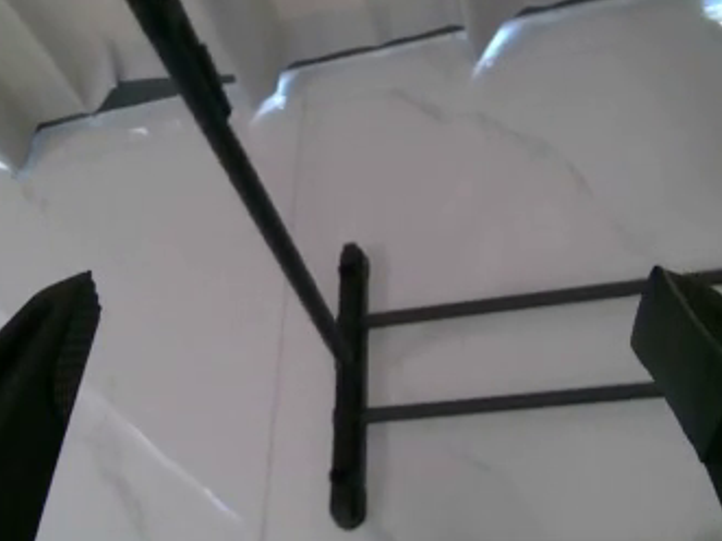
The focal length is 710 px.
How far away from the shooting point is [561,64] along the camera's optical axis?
3.788 feet

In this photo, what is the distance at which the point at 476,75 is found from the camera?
46.78 inches

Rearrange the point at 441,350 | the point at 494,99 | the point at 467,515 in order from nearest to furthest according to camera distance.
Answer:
the point at 467,515, the point at 441,350, the point at 494,99

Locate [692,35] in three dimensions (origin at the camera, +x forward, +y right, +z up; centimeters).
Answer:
(112.0, 49.7, 35.2)

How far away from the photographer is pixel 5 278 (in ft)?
3.812

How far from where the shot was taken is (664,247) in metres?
0.923

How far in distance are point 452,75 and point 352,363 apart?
1.854ft

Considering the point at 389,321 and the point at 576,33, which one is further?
the point at 576,33

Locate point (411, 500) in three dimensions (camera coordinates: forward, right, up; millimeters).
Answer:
(799, 57, -262)

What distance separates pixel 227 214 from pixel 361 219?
22.3cm

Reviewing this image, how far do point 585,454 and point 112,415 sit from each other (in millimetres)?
614

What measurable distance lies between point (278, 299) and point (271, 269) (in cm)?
5.9

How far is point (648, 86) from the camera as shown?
108.5cm

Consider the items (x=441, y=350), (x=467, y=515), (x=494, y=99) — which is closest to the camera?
(x=467, y=515)

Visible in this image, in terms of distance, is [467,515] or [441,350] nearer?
[467,515]

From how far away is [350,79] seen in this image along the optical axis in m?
1.264

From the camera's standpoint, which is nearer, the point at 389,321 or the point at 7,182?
the point at 389,321

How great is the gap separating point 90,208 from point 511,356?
76.9 cm

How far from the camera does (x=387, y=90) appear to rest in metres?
1.222

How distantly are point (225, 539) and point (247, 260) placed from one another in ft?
1.380

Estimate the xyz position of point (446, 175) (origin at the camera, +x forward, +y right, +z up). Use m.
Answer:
(1.081, 0.125, 0.141)

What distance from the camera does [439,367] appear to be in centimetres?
89.4

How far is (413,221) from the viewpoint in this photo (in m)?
1.044
